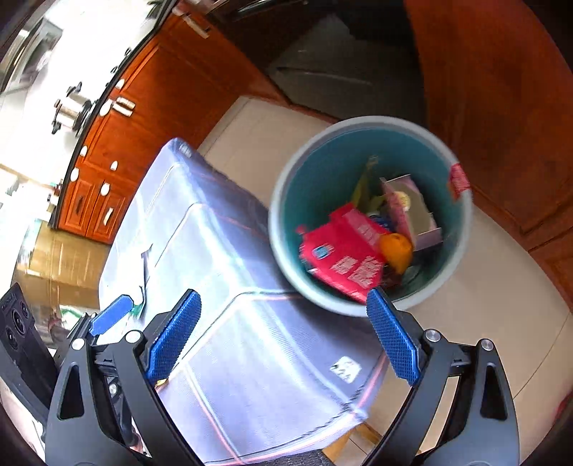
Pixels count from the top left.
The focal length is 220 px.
What's the z-distance of the surface at <405, 118> from the camera in m?
The camera sees the surface at <405, 118> at a depth of 0.363 m.
What's the z-distance of the surface at <338, 261> from the camera in m?
The camera sees the surface at <338, 261> at a depth of 0.240 m.
What's the z-distance of the surface at <319, 302> from the camera in m?
The camera sees the surface at <319, 302> at a depth of 0.206 m.
What's the z-distance of the surface at <208, 171> from the camera in m?
The camera sees the surface at <208, 171> at a depth of 0.492 m.
What's the z-distance of the surface at <163, 104> from the camera in m?
The camera sees the surface at <163, 104> at a depth of 0.858 m.
